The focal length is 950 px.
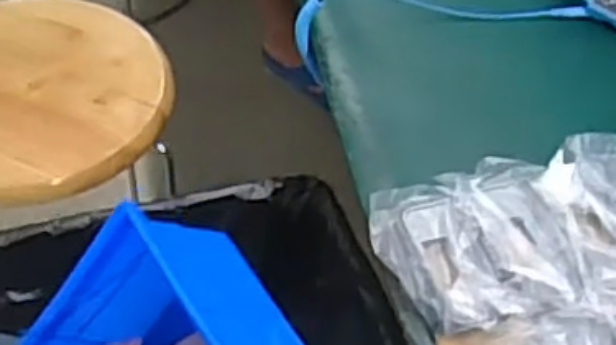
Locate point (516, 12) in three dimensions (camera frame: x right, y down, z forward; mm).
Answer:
(139, -107, 636)

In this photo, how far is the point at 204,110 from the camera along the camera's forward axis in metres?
1.64

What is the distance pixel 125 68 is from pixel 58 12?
105 mm

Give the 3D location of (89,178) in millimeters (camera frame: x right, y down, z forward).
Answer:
(-210, 6, 901)

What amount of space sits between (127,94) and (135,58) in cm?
5.4

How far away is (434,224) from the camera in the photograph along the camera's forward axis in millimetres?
489

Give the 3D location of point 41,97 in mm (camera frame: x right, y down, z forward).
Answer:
(-269, -75, 944)

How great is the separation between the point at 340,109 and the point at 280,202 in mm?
158

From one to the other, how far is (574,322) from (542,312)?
15 millimetres

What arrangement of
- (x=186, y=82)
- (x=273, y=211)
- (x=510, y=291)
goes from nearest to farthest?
(x=510, y=291) < (x=273, y=211) < (x=186, y=82)

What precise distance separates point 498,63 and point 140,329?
0.971 feet

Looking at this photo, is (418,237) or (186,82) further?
(186,82)

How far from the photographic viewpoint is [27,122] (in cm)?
92.1

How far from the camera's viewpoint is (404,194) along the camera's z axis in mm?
500

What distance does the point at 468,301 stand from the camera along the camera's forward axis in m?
0.44

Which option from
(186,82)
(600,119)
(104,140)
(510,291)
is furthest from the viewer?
(186,82)

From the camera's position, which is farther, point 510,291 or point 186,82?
point 186,82

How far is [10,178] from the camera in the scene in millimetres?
886

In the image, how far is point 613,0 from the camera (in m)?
0.60

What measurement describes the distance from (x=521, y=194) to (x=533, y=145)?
111 mm

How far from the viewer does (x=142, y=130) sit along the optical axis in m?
0.93

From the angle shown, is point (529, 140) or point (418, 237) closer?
point (418, 237)

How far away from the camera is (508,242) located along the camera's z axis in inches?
18.93
